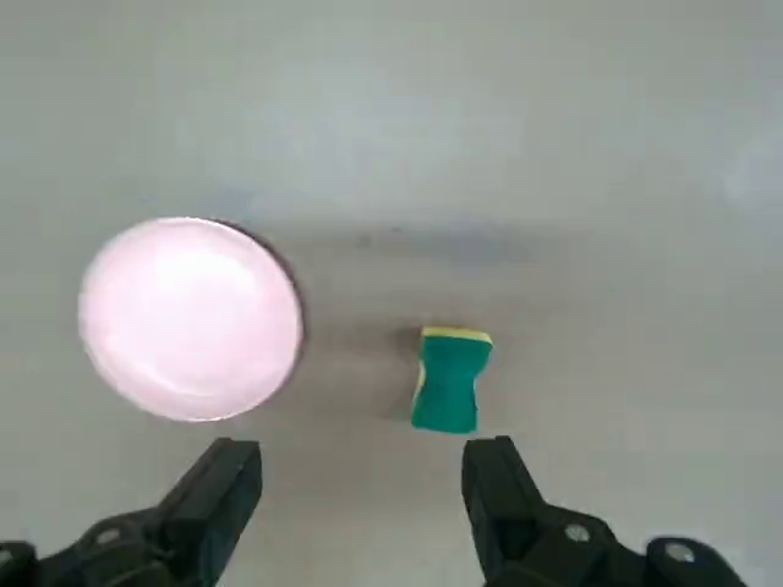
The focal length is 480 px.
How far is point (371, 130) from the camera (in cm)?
43.3
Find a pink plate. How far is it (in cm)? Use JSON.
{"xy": [191, 311], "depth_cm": 45.9}
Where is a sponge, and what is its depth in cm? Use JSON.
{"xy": [455, 354], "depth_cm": 44.4}
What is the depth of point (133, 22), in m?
0.405
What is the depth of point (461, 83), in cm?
42.7
